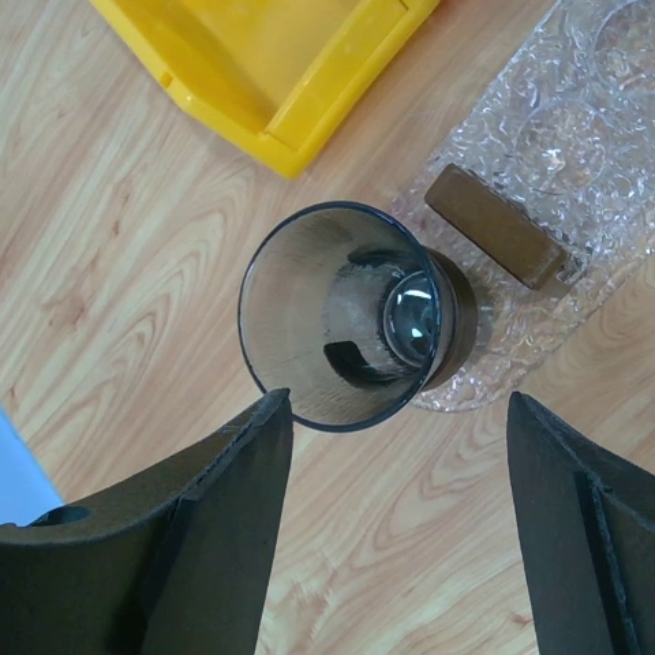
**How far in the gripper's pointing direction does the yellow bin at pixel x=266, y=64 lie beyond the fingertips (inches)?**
10.4 in

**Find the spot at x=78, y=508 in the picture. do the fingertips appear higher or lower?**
higher

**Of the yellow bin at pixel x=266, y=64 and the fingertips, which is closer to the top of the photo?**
the yellow bin at pixel x=266, y=64

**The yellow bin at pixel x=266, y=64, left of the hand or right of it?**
left

